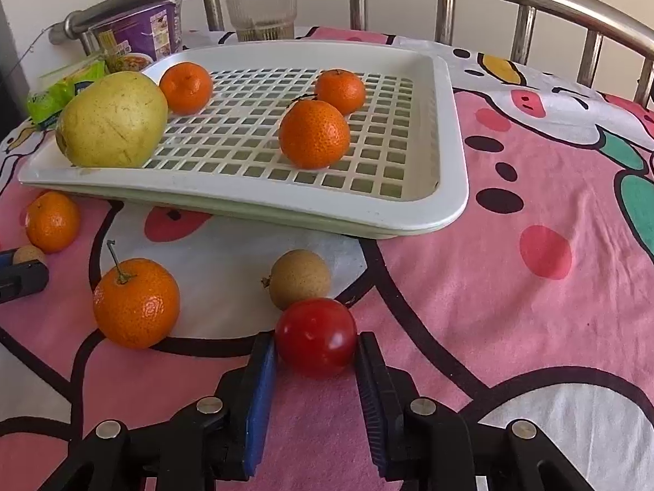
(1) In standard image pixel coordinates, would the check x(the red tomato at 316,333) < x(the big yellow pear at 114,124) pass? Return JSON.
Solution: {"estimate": "no"}
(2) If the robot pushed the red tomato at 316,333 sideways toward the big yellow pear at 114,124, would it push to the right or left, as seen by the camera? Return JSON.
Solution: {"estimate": "left"}
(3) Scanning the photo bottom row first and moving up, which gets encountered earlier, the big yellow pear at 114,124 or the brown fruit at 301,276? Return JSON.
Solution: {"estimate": "the brown fruit"}
